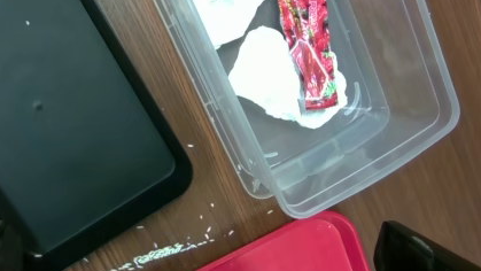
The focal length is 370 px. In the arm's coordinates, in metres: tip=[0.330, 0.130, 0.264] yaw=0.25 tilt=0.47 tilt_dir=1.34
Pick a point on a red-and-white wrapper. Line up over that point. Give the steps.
Red-and-white wrapper: at (307, 38)
Going straight down, the gripper lands at: (133, 130)
Gap right in the picture ~ 0.171 m
Gap up in the picture ~ 0.093 m
Picture right, in the arm's axes = (cos(yaw), sin(yaw)) = (cos(0.25), sin(0.25)) = (0.969, 0.247)
Picture up, in the arm's axes = (-sin(yaw), cos(yaw)) = (-0.247, 0.969)
Move = gap right * picture right + gap up * picture up = 0.171 * (0.969, 0.247) + 0.093 * (-0.247, 0.969) = (0.143, 0.132) m
Target = tip + move = (0.330, 0.130) + (0.143, 0.132) = (0.473, 0.262) m
Distance to move = sqrt(0.143**2 + 0.132**2) = 0.195 m
Lined up already (within 0.02 m)? 0.195 >= 0.02, so no
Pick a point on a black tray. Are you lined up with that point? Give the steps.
Black tray: at (14, 84)
Going straight down, the gripper lands at: (133, 130)
Gap right in the picture ~ -0.107 m
Gap up in the picture ~ 0.043 m
Picture right, in the arm's axes = (cos(yaw), sin(yaw)) = (cos(0.25), sin(0.25)) = (0.969, 0.247)
Picture up, in the arm's axes = (-sin(yaw), cos(yaw)) = (-0.247, 0.969)
Move = gap right * picture right + gap up * picture up = -0.107 * (0.969, 0.247) + 0.043 * (-0.247, 0.969) = (-0.114, 0.015) m
Target = tip + move = (0.330, 0.130) + (-0.114, 0.015) = (0.216, 0.145) m
Distance to move = sqrt((-0.114)**2 + 0.015**2) = 0.115 m
Lined up (within 0.02 m)? 0.115 >= 0.02, so no
